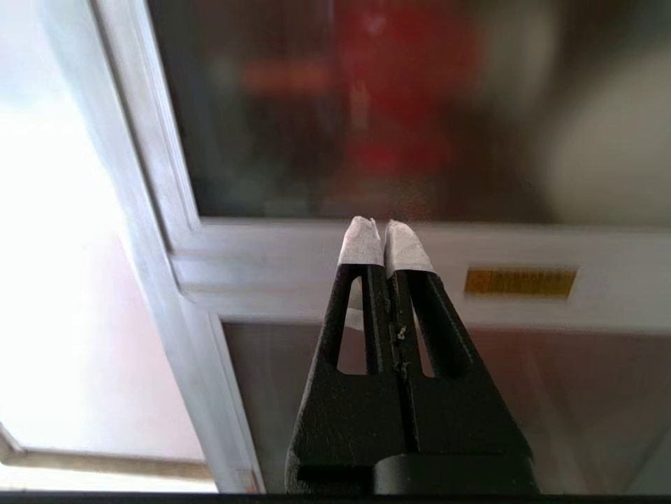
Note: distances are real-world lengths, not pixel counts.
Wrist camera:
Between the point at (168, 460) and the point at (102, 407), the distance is 217 mm.
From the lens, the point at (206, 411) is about 532 mm away.
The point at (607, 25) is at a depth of 274 mm.
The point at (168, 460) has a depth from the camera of 1052 mm.
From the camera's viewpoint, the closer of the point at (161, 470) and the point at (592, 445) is the point at (592, 445).
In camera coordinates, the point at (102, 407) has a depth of 943 mm.
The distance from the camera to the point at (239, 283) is 411 mm.
